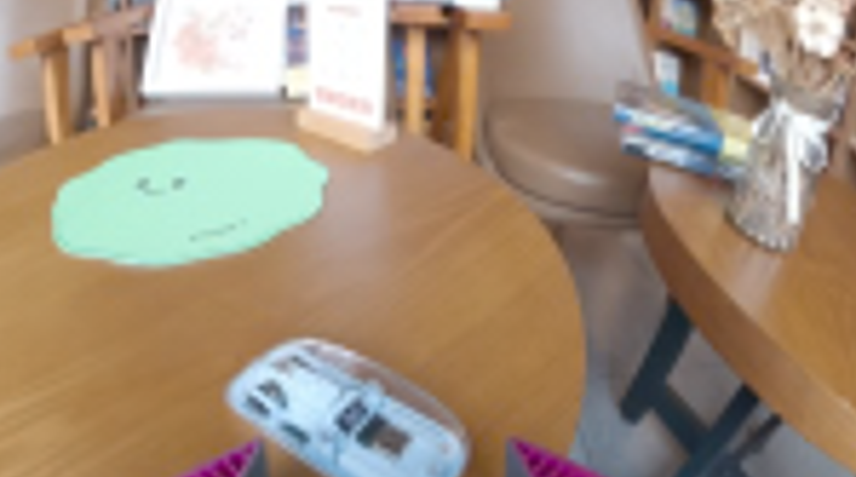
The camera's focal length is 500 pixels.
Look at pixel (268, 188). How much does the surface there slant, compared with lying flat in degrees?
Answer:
2°
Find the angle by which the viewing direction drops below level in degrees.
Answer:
33°
